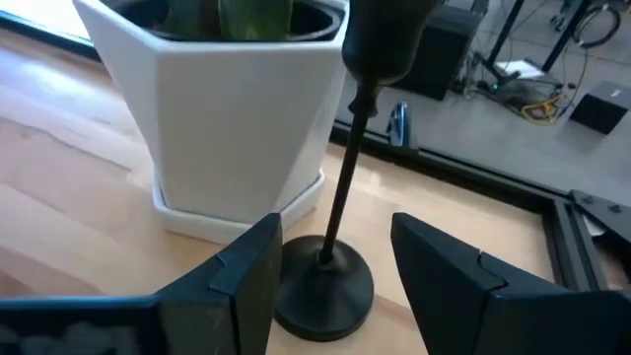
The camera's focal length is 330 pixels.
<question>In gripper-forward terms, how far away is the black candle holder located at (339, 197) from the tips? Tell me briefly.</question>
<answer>3.9 cm in the pointing direction.</answer>
